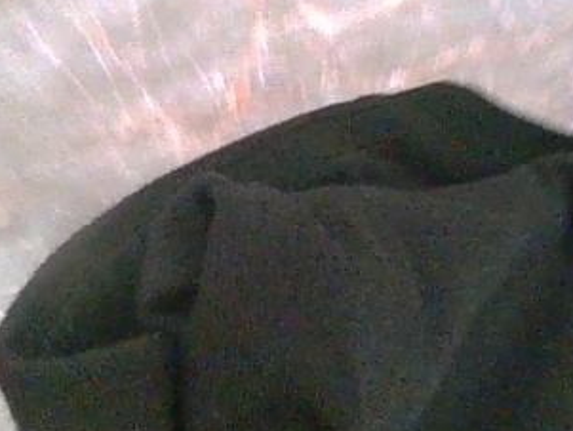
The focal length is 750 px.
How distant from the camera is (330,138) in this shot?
0.635 ft

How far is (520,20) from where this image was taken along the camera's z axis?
0.683ft

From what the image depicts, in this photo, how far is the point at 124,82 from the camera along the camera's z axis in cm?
19.8

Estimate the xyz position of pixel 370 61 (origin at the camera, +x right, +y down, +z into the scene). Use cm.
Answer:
(2.2, -4.1, 20.3)

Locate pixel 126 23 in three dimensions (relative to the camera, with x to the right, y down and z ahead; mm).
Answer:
(-42, -50, 200)

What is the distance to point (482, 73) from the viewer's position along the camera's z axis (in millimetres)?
205

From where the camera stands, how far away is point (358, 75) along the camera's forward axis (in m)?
0.202

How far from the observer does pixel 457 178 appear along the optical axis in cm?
19.5

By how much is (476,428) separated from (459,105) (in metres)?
0.084

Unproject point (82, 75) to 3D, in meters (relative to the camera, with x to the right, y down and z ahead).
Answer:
(-0.053, -0.036, 0.197)

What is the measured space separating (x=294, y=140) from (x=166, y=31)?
0.045 m

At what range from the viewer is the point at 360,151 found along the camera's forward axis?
19.4 centimetres

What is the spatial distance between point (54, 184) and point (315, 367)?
0.131 m

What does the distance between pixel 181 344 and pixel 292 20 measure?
5.60 inches

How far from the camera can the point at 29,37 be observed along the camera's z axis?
0.650ft

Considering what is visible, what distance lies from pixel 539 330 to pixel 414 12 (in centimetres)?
9.1

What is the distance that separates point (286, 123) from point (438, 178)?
4.2cm

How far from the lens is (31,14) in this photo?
7.83 inches
